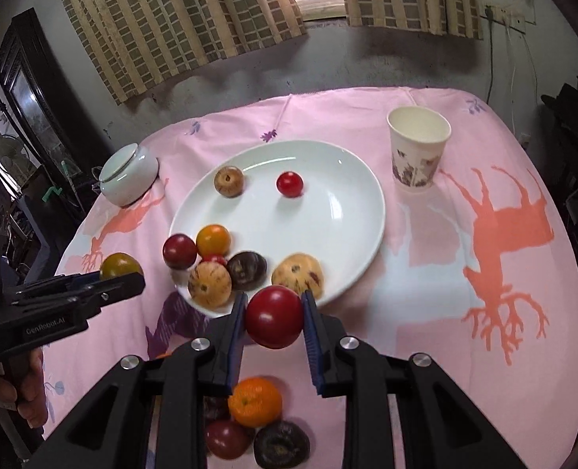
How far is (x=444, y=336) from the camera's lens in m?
0.165

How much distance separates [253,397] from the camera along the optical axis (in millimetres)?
157

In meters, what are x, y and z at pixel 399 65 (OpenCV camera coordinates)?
(0.427, -0.637, 0.685)

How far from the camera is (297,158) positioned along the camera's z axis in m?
0.326

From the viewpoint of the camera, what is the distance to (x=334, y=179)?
0.295 m

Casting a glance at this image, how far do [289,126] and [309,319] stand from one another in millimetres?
370

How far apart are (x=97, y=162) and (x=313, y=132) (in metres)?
1.423

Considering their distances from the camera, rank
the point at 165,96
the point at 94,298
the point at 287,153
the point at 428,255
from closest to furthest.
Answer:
the point at 94,298 < the point at 428,255 < the point at 287,153 < the point at 165,96

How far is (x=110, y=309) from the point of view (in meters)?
0.279

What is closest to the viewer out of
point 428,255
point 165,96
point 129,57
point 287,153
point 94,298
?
point 94,298

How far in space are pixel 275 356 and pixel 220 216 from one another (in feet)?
0.639

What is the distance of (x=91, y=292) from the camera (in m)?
0.114

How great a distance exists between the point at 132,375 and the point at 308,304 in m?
0.078

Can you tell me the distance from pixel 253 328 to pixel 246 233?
0.193 m

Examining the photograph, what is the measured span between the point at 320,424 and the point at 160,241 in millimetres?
314

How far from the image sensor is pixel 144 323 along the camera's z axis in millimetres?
253

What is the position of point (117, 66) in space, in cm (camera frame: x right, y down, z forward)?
(-75.3, -76.2, 68.4)

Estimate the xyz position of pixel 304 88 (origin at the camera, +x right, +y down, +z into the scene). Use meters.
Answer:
(0.067, -0.587, 0.851)

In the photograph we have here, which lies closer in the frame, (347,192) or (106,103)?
(347,192)

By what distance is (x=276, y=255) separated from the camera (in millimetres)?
262

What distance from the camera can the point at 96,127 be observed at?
102.9cm

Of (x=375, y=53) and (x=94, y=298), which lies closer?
(x=94, y=298)

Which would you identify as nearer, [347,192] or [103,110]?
[347,192]
